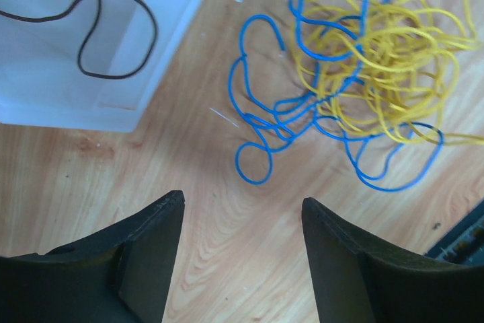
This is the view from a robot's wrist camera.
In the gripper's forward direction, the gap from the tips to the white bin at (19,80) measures twenty-seven millimetres.
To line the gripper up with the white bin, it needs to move ninety-nine millimetres to the left.
